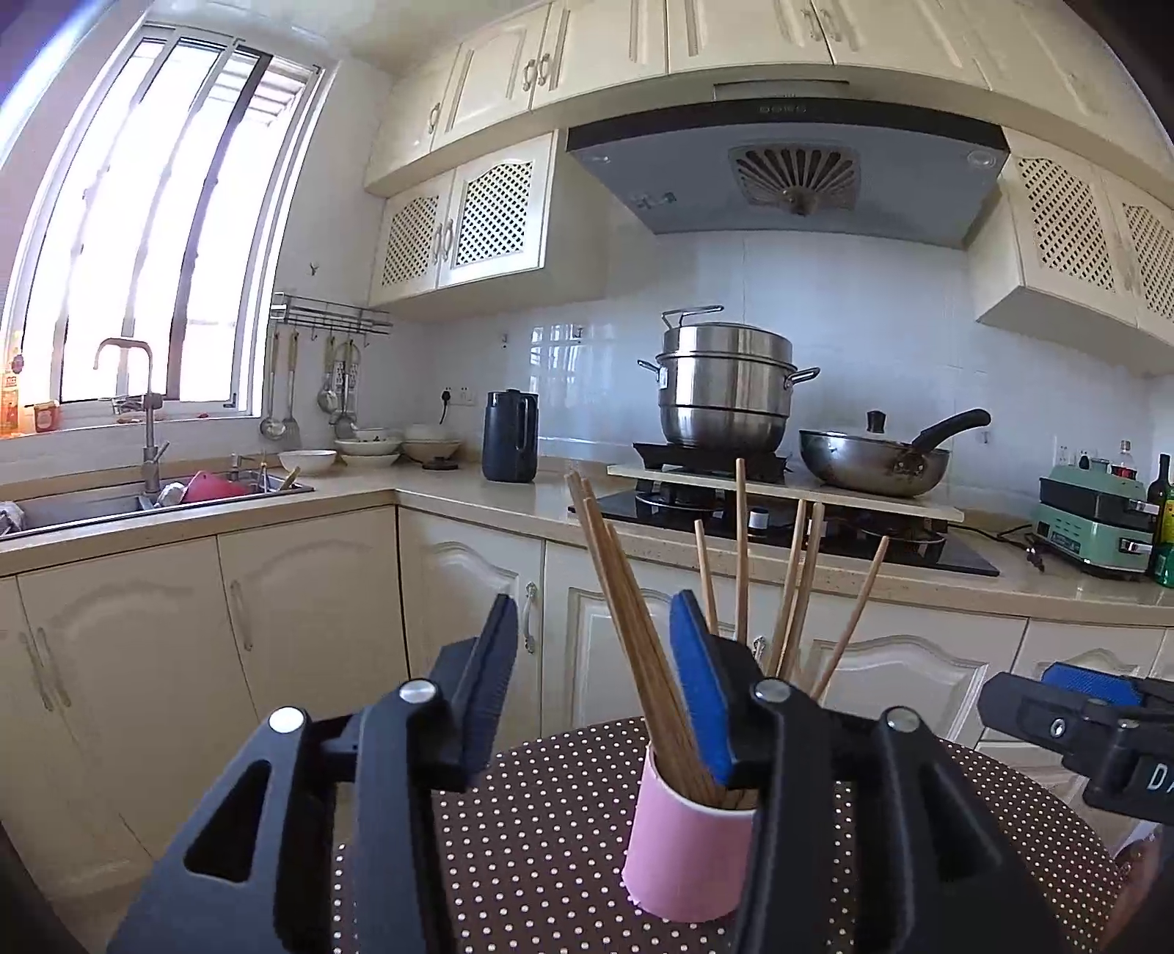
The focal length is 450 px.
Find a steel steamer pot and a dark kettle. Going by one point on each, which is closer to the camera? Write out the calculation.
Steel steamer pot: at (727, 379), depth ≈ 79.6 cm
Dark kettle: at (511, 412), depth ≈ 110.9 cm
Compare the depths: 79.6 < 110.9
Closer: steel steamer pot
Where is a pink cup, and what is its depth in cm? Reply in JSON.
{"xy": [687, 849], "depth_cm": 15.5}
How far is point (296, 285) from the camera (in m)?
1.10
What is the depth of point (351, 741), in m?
0.07
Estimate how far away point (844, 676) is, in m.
0.56
